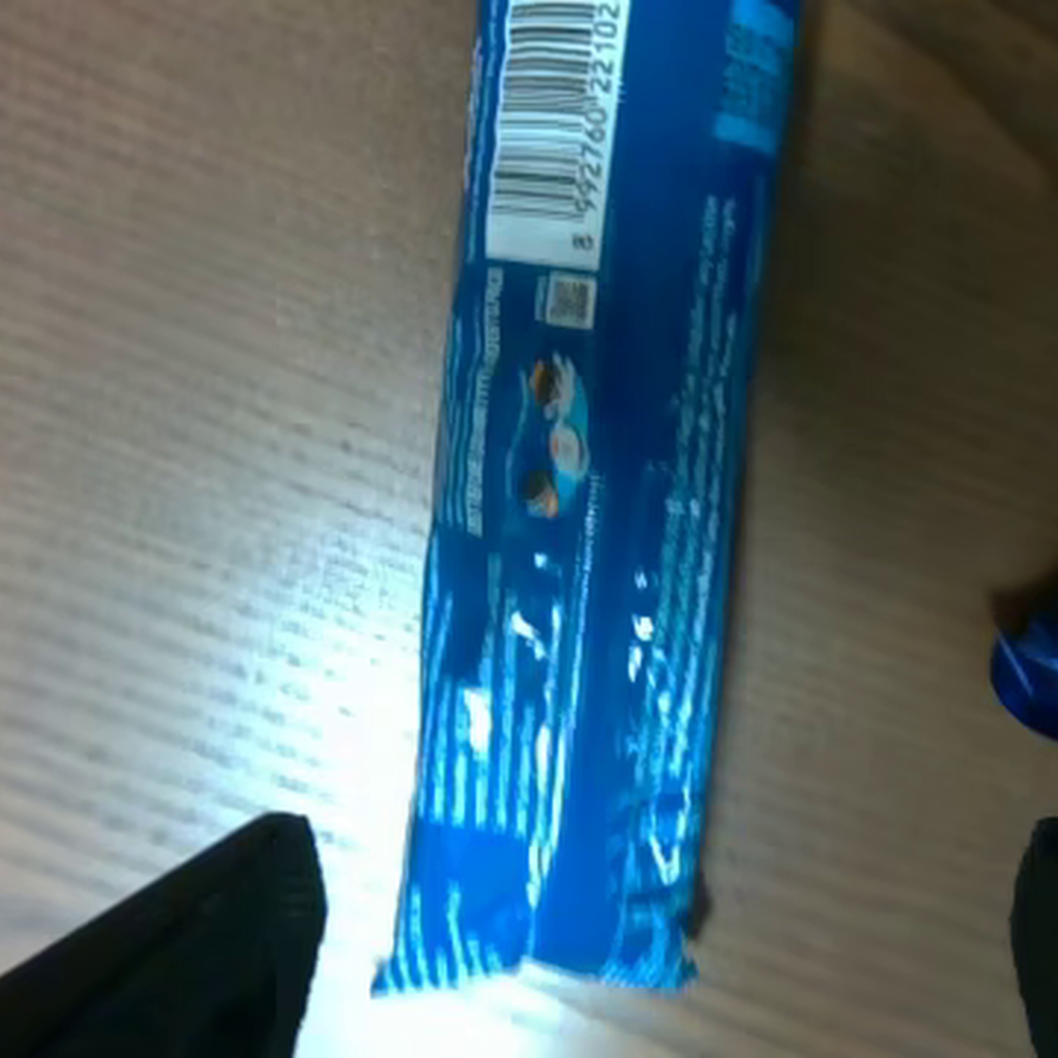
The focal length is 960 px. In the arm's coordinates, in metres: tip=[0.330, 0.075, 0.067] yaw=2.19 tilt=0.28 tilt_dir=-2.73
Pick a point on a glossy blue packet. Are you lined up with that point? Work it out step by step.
Glossy blue packet: pixel (630, 89)
Where the gripper would land: (631, 672)
Offset right in the picture ≈ -0.001 m
Offset up in the picture ≈ 0.085 m
Picture right, in the arm's axes = (cos(yaw), sin(yaw)) = (cos(2.19), sin(2.19)) = (-0.580, 0.814)
Picture up, in the arm's axes = (-sin(yaw), cos(yaw)) = (-0.814, -0.580)
Move = offset right * picture right + offset up * picture up = -0.001 * (-0.580, 0.814) + 0.085 * (-0.814, -0.580) = (-0.069, -0.050) m
Target = tip + move = (0.330, 0.075) + (-0.069, -0.050) = (0.261, 0.025) m
Length of the move = sqrt((-0.069)^2 + (-0.050)^2) = 0.085 m
Lined up (within 0.02 m)? 0.085 >= 0.02, so no
